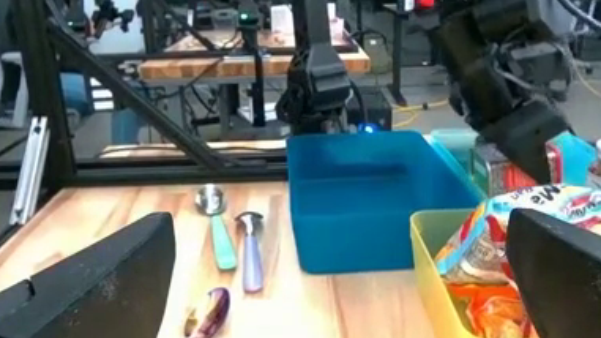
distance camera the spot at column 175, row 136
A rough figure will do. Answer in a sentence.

The scene depth at the spot at column 175, row 136 is 73 centimeters.

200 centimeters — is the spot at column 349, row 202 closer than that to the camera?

yes

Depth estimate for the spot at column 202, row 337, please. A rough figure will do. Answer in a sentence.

Relative to the camera, the spot at column 202, row 337 sits at a depth of 42 centimeters.

